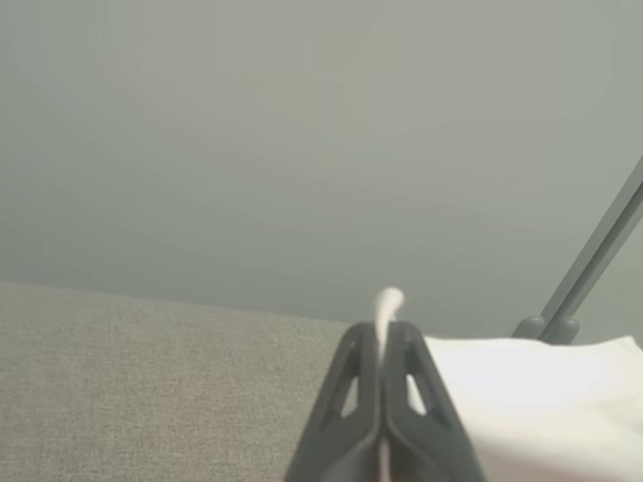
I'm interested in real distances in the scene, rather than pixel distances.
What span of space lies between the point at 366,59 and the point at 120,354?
14.80 inches

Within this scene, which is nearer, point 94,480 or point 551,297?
point 94,480

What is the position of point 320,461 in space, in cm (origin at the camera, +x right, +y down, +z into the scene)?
(0.0, 2.9, 7.4)

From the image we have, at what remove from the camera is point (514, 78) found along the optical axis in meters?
0.600

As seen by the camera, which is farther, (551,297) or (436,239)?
(551,297)

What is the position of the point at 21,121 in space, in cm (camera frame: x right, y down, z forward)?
(-24.4, -9.6, 51.6)

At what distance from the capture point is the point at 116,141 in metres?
0.541

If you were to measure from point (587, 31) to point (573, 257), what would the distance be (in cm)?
28.9

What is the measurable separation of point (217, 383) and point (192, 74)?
1.068ft

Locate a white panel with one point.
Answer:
[570, 415]

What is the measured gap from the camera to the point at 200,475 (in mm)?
227

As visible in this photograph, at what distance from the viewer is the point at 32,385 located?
0.806 ft

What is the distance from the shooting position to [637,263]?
0.770m

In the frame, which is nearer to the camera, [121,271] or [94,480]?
[94,480]

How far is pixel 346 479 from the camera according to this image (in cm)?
7.2

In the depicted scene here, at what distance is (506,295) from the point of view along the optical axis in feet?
2.459

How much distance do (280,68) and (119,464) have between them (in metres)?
0.401

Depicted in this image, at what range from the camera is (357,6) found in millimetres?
530
